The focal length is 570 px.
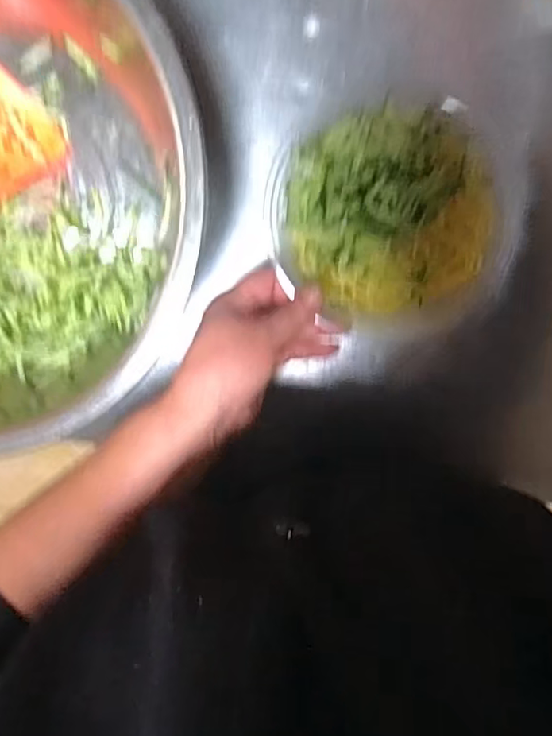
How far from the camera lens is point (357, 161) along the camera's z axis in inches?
14.40

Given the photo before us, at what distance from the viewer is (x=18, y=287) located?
46.6 cm

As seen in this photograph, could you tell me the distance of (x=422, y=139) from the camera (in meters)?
0.358

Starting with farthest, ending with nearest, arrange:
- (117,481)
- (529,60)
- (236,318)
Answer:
1. (529,60)
2. (236,318)
3. (117,481)

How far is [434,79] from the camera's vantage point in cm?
41.7

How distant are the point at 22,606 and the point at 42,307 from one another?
0.247 meters

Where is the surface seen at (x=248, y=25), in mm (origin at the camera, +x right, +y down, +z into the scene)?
(-20, -255, 425)

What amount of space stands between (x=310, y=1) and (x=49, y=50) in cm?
19.7

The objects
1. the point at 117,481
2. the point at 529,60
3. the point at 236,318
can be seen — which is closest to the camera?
the point at 117,481

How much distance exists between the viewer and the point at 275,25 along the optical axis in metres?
0.423

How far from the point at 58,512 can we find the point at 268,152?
0.289 m

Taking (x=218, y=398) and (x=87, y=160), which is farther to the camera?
(x=87, y=160)

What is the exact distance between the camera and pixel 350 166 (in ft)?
1.204

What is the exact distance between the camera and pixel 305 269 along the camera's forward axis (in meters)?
0.400

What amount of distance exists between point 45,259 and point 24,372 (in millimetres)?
91

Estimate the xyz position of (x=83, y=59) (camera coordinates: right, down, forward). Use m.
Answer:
(-0.140, -0.227, 0.430)

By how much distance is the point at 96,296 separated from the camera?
445 mm

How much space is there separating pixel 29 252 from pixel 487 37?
386 mm

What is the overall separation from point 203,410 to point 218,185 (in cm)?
19.9

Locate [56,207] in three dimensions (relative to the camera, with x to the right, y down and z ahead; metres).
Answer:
(-0.170, -0.126, 0.458)

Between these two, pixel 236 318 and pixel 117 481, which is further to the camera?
pixel 236 318

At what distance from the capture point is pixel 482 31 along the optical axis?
0.410m

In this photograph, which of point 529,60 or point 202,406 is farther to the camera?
point 529,60
